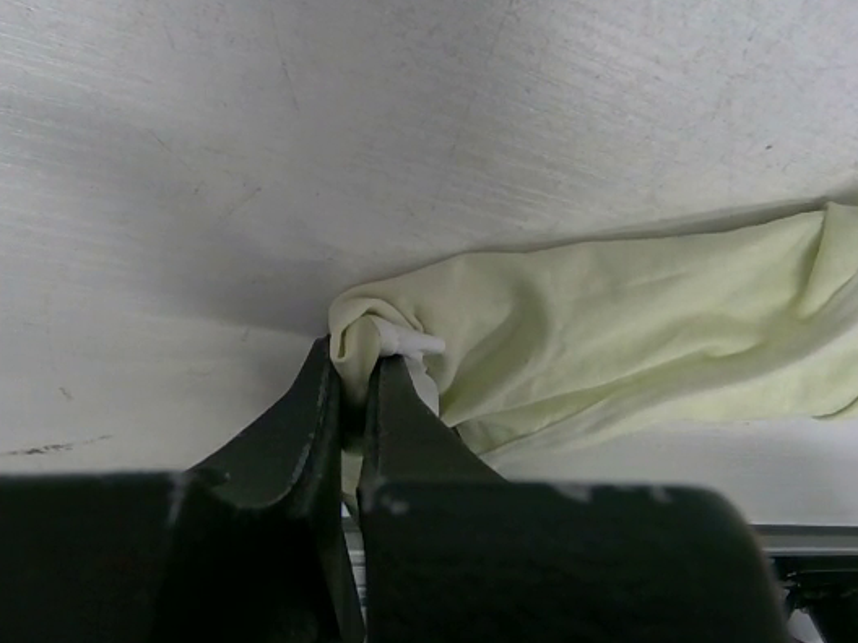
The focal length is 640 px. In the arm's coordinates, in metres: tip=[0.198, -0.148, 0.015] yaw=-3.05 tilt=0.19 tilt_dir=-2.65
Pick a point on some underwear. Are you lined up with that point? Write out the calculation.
Underwear: at (634, 320)
Where the gripper would land: (363, 330)
Offset right in the picture: about 0.065 m
Offset up in the picture: about 0.000 m
Picture right, in the arm's axes = (cos(yaw), sin(yaw)) = (cos(-3.05), sin(-3.05)) = (-0.996, -0.091)
Picture up, in the arm's axes = (-sin(yaw), cos(yaw)) = (0.091, -0.996)
Move = offset right * picture right + offset up * picture up = 0.065 * (-0.996, -0.091) + 0.000 * (0.091, -0.996) = (-0.065, -0.006) m
Target = tip + move = (0.198, -0.148) + (-0.065, -0.006) = (0.133, -0.154) m
Distance to move = sqrt((-0.065)^2 + (-0.006)^2) = 0.065 m
Lined up (within 0.02 m)? 0.065 >= 0.02, so no
